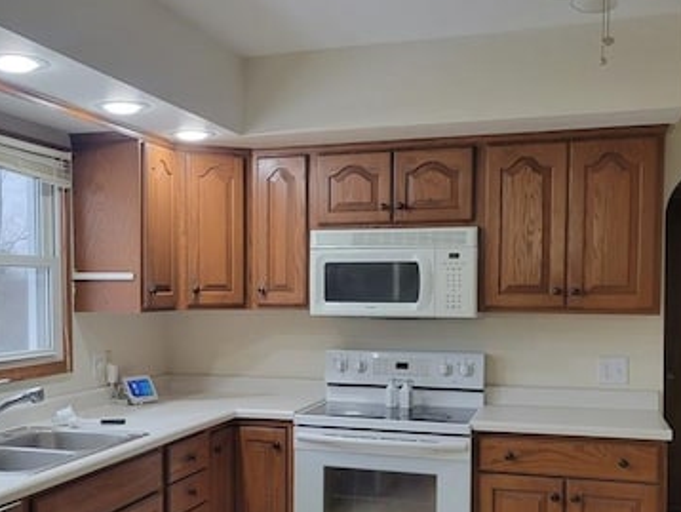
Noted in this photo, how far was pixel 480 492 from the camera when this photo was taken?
3488mm

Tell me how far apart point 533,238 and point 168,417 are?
1715 mm

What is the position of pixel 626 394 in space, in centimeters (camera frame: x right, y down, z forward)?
(125, 62, 392)

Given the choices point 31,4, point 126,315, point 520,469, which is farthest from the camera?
point 126,315

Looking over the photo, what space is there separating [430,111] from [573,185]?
0.67m

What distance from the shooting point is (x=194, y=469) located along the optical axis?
335cm

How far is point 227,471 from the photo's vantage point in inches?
144

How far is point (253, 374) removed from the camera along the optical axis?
440 cm

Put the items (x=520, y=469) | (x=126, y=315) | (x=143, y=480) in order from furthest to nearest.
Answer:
(x=126, y=315)
(x=520, y=469)
(x=143, y=480)

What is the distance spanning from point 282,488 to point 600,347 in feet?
5.09

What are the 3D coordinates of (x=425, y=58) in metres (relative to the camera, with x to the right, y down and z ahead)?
(0.34, -0.81, 3.73)

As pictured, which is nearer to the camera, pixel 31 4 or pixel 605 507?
pixel 31 4

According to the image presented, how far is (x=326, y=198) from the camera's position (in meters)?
3.99

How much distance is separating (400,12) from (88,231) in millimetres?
1572

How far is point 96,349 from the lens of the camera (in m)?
3.86

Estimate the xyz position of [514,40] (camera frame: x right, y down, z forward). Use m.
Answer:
(0.68, -0.85, 3.64)

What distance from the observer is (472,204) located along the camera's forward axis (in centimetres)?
385

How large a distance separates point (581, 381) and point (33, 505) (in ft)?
8.45

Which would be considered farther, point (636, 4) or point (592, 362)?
point (592, 362)

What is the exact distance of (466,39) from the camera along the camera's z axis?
12.1 feet

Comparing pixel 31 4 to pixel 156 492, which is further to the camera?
pixel 156 492

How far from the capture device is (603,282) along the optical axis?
3.72 m

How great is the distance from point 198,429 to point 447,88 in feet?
5.67
